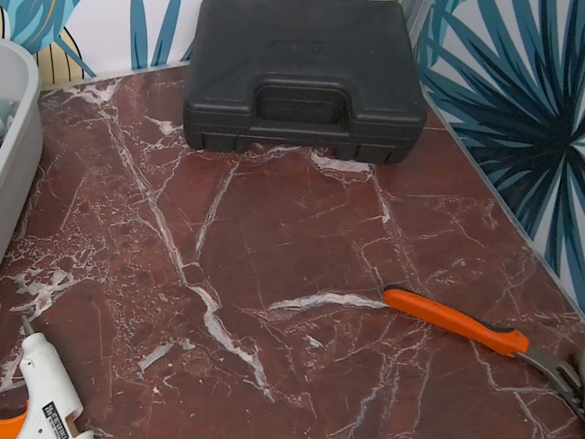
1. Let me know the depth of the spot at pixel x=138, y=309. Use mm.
From where the picture was taken, the spot at pixel x=138, y=309 is about 346 mm away.
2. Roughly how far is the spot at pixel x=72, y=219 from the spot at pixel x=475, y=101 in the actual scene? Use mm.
From the spot at pixel x=72, y=219 to the spot at pixel x=475, y=101 it is 483 mm.
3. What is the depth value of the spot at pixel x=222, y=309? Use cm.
From where the picture was taken, the spot at pixel x=222, y=309 is about 36.3 cm away.
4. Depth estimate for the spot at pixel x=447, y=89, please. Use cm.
Seen from the camera, the spot at pixel x=447, y=89 lies at a depth of 61.1 cm.
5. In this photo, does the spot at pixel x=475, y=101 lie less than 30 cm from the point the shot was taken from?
No
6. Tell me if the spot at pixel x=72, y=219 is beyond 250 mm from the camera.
Yes
